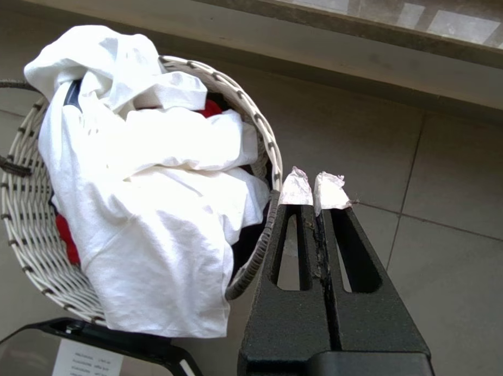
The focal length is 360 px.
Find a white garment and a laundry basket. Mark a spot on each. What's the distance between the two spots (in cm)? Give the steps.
White garment: pixel (157, 213), depth ~ 38.6 cm
Laundry basket: pixel (37, 244), depth ~ 50.3 cm
Difference across the image ~ 22.0 cm
Depth difference = 50.3 - 38.6 = 11.7 cm
Distance = sqrt(difference across the image**2 + depth difference**2) = sqrt(22.0**2 + 11.7**2) = 24.9 cm
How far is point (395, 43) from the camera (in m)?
0.556
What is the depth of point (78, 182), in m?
0.378
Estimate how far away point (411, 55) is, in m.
0.609
